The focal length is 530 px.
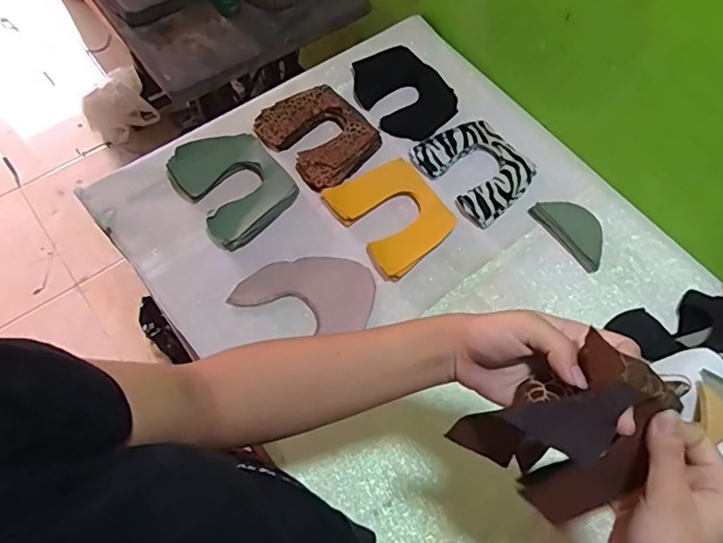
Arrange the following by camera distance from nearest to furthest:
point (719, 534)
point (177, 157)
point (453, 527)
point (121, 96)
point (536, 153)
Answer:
point (719, 534) < point (453, 527) < point (177, 157) < point (536, 153) < point (121, 96)

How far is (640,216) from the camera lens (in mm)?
750

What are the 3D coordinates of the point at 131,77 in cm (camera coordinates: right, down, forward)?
(-73.0, -61.8, 171.1)

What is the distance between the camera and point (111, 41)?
1.922m

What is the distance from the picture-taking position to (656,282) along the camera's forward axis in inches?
27.07

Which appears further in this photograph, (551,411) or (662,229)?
(662,229)

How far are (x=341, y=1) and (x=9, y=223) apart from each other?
1271 mm

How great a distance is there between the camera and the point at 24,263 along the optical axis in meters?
1.569

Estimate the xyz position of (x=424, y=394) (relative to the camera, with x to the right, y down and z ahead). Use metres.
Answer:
(0.072, 0.139, 0.601)

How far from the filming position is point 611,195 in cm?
76.9

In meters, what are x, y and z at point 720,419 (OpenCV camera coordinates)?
(0.344, 0.142, 0.499)

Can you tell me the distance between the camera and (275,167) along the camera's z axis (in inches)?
28.97

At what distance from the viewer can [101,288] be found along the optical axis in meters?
1.539

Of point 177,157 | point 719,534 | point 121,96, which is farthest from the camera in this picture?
point 121,96

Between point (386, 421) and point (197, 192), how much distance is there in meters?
0.392

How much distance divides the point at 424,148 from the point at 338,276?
23.1 centimetres

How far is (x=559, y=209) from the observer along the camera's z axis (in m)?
0.726

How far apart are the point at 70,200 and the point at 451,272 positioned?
4.647 ft

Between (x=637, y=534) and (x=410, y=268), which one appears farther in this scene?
(x=410, y=268)

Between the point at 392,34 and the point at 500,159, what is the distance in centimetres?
29.8

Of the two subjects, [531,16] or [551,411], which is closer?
[551,411]

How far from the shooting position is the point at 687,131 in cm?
64.4

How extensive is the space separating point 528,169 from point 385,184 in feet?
0.679
